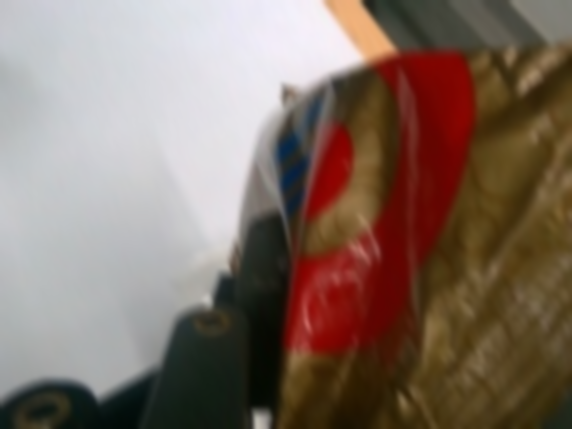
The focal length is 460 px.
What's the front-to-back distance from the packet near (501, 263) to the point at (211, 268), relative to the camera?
by 27.0 centimeters
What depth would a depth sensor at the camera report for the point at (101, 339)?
About 28.9 centimeters from the camera.
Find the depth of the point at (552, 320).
I'd estimate 5.2 centimeters.
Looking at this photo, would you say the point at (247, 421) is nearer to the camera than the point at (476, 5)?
Yes
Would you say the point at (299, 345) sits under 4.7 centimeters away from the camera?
No
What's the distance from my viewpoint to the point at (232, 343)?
7.6 centimeters or so.
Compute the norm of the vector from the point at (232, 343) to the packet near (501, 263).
About 4.4 centimeters apart.
